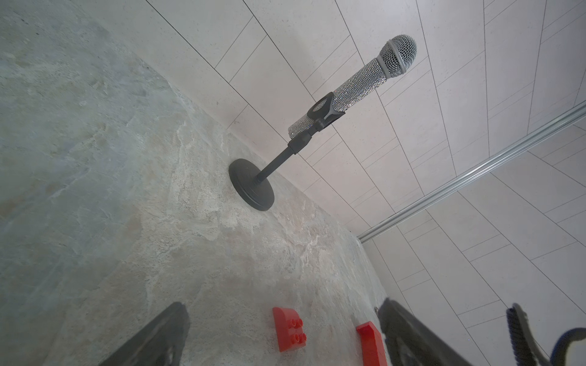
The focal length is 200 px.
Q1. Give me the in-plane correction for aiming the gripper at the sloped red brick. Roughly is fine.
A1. right by 6 mm, down by 160 mm

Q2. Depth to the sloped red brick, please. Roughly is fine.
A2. 245 mm

